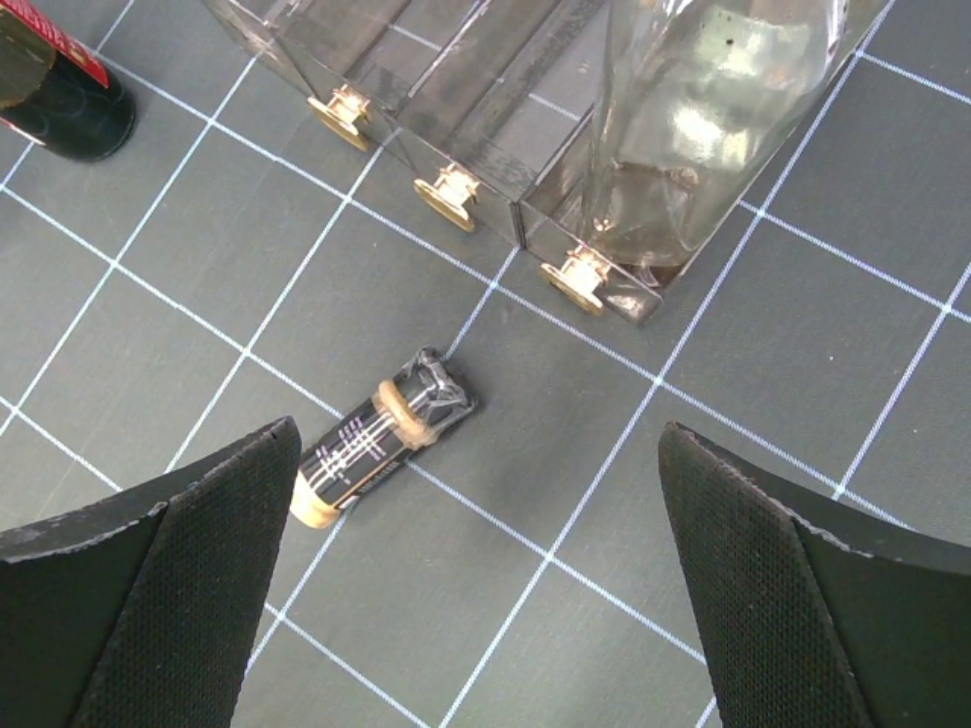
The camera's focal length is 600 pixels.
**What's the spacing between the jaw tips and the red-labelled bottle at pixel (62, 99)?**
34.4cm

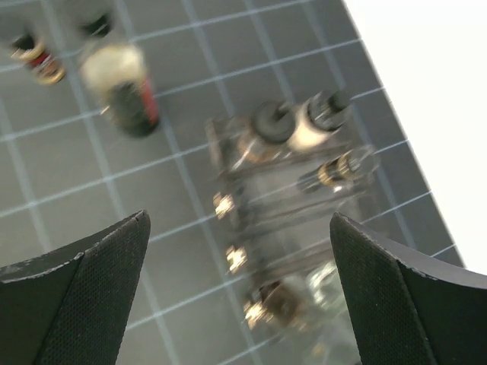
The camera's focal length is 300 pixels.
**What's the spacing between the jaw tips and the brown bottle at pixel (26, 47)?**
39.4cm

